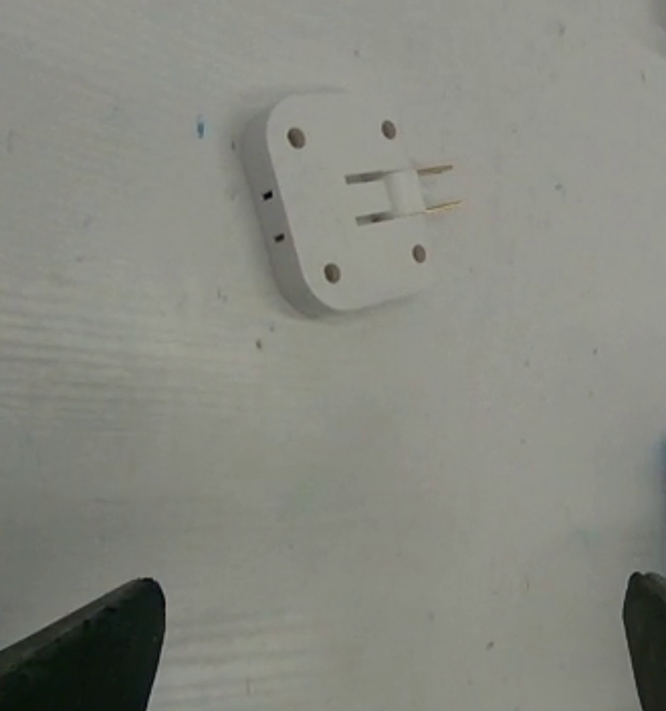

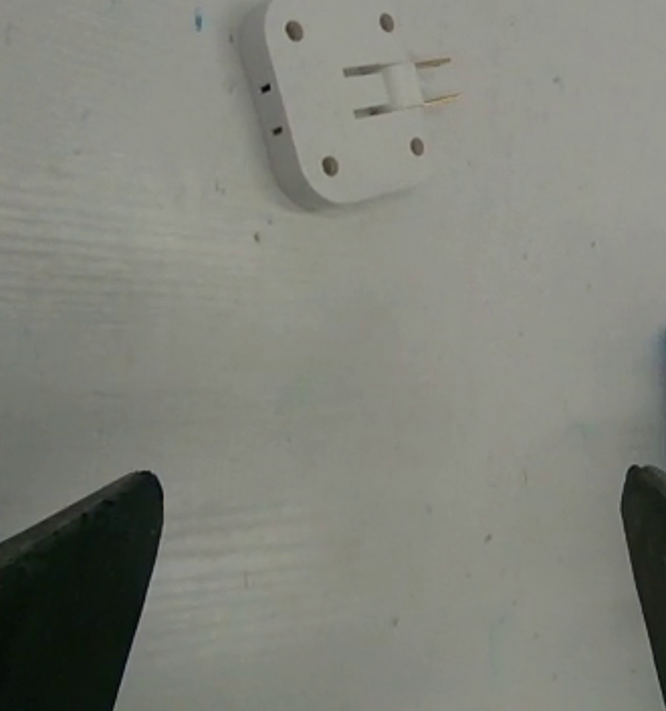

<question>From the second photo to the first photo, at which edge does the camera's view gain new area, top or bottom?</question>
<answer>top</answer>
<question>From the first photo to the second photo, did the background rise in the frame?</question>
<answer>yes</answer>
